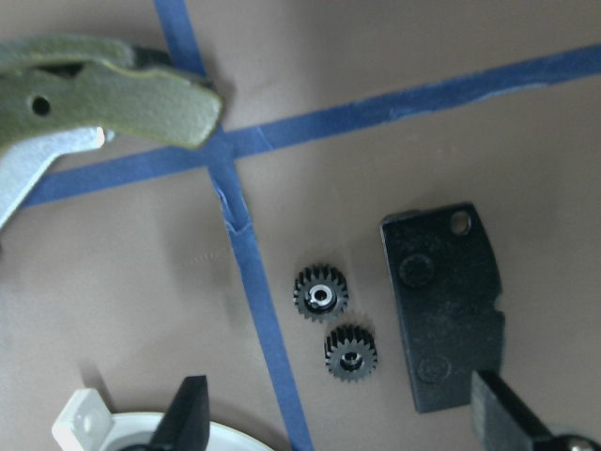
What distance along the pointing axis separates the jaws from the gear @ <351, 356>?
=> Approximately 24 millimetres.
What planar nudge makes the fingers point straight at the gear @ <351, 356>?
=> 8 millimetres to the right; 0 millimetres up.
